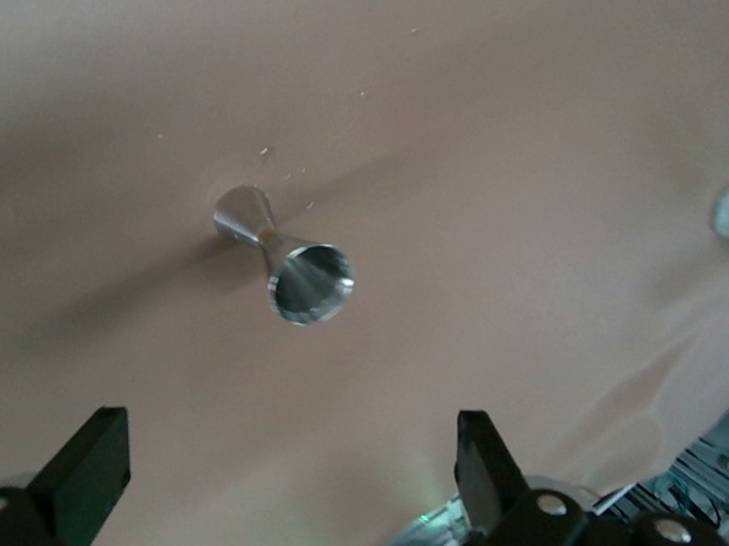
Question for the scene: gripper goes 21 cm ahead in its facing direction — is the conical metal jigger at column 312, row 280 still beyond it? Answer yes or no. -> no
